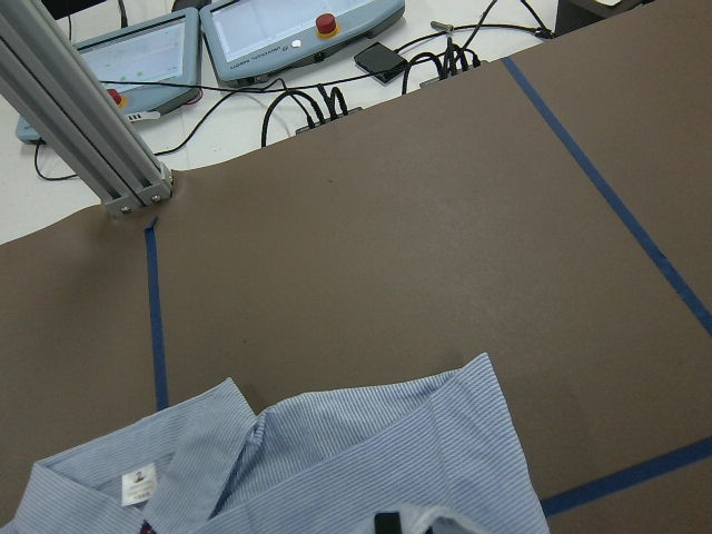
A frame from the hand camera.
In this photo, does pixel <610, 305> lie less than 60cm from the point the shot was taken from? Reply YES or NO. YES.
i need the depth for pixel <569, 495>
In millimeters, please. 317mm.
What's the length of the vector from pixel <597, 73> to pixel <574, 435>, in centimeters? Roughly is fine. 35cm.
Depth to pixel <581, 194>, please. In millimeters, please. 431mm.
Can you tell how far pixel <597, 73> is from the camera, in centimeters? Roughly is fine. 50cm.
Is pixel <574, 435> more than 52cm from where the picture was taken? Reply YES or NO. NO.
